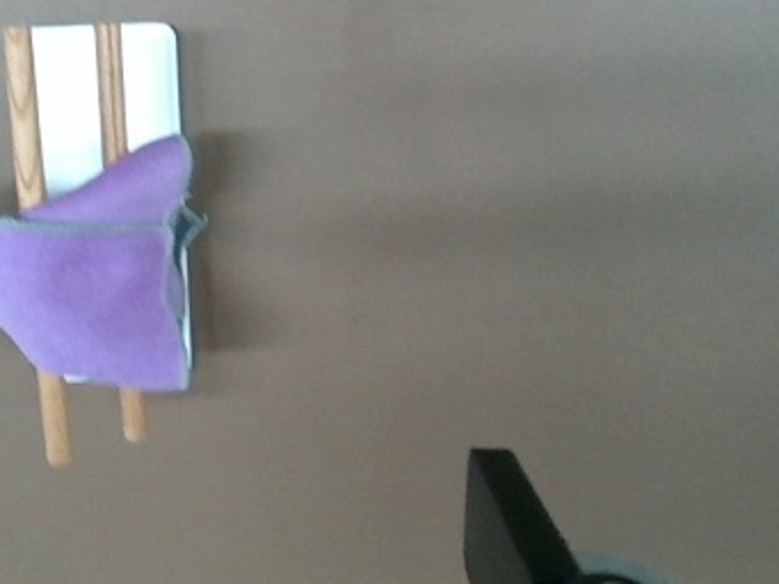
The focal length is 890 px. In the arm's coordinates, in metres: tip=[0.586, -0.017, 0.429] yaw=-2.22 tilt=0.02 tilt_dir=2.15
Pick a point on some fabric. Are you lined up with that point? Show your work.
Fabric: at (78, 277)
Going straight down, the gripper lands at: (255, 184)
Error right in the picture ≈ -0.091 m
Error up in the picture ≈ -0.030 m
Picture right, in the arm's axes = (cos(yaw), sin(yaw)) = (cos(-2.22), sin(-2.22)) = (-0.605, -0.797)
Picture up, in the arm's axes = (-sin(yaw), cos(yaw)) = (0.797, -0.605)
Move = error right · picture right + error up · picture up = -0.091 · (-0.605, -0.797) + (-0.030) · (0.797, -0.605) = (0.031, 0.091) m
New position = tip + move = (0.586, -0.017) + (0.031, 0.091) = (0.617, 0.074) m
Length of the move = √(0.031² + 0.091²) = 0.096 m
Lined up (within 0.02 m)? 0.096 ≥ 0.02, so no
